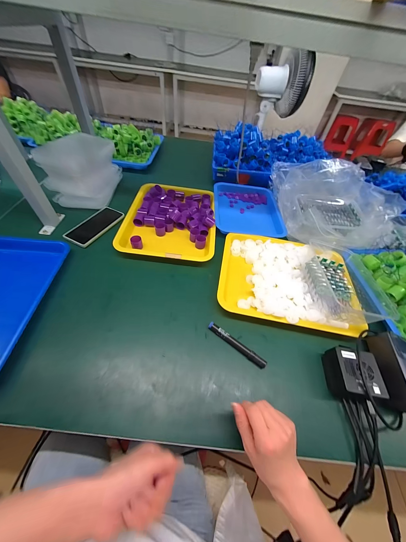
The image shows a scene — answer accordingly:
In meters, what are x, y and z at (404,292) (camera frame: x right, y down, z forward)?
(0.461, 0.050, 0.452)

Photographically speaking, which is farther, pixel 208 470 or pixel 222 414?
pixel 208 470

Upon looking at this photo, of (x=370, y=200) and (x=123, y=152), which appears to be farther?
(x=123, y=152)

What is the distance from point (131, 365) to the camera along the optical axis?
36.9cm

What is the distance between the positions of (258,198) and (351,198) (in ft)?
0.975

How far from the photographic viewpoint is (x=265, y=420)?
0.877 ft

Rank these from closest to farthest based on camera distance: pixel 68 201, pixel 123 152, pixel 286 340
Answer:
pixel 286 340 < pixel 68 201 < pixel 123 152

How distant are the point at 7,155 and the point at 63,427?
0.520m

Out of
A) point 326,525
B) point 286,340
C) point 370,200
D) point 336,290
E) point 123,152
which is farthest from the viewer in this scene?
point 123,152

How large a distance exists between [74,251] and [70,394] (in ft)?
1.049

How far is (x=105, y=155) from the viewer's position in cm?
61.0

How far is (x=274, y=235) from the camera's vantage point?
2.005 feet

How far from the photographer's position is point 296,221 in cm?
62.1

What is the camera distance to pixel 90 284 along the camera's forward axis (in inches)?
18.09

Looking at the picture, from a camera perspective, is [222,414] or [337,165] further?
[337,165]

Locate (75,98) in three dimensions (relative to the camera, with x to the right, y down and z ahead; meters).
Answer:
(-0.376, -0.507, 0.580)

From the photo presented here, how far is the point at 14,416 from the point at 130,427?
0.598 feet

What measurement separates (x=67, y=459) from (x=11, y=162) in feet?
2.020

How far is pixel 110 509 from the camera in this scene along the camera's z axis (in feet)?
0.692

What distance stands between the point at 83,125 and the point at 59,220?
0.324 m

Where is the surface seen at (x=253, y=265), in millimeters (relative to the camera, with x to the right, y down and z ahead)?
(134, -14, 524)

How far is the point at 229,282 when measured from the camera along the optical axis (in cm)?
49.6

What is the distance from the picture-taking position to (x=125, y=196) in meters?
0.699
